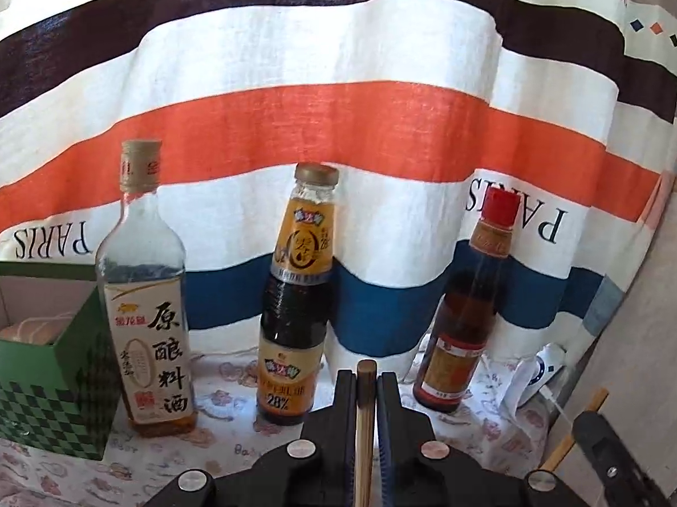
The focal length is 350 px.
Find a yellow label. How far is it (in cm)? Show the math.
Pixel: (291, 376)
Endpoints: (257, 374), (315, 381)
Size in pixels = sqrt((315 - 257)**2 + (381 - 374)**2) = 58 px
True size ~ 5.4 cm
Distance = focal length * true size / size in pixels = 350 * 5.4 / 58 = 32.6 cm
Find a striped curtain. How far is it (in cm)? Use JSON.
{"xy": [307, 82], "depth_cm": 22.6}
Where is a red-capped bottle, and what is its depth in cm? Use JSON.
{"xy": [469, 310], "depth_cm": 34.9}
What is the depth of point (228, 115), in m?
0.218
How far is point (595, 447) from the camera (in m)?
0.137
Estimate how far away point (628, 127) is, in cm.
26.1
